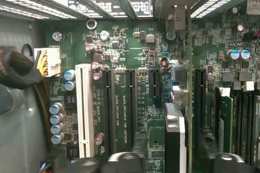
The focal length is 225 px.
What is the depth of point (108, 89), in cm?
19.3
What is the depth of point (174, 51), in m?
0.202
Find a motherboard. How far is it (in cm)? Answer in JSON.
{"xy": [254, 72], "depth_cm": 20.6}
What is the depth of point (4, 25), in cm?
15.4
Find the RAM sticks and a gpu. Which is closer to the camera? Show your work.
RAM sticks: at (225, 118), depth ≈ 18.5 cm
Gpu: at (174, 152), depth ≈ 13.7 cm
Depths: 13.7 < 18.5
Closer to the camera: gpu
